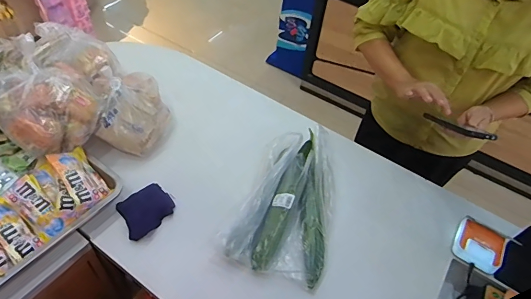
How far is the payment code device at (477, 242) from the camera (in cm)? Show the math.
Opposite edges: (455, 233), (503, 259)
Real size ≈ 11.8 cm
Apparent size = √((503 - 455)² + (259 - 233)²) = 55 px
Focal length ≈ 360 px
Distance = focal length × real size / apparent size = 360 × 11.8 / 55 = 77.2 cm
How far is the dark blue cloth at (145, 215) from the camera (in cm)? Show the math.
Opposite edges: (125, 223), (170, 195)
Real size ≈ 11.3 cm
Apparent size = √((170 - 125)² + (223 - 195)²) = 53 px
Distance = focal length × real size / apparent size = 360 × 11.3 / 53 = 76.8 cm
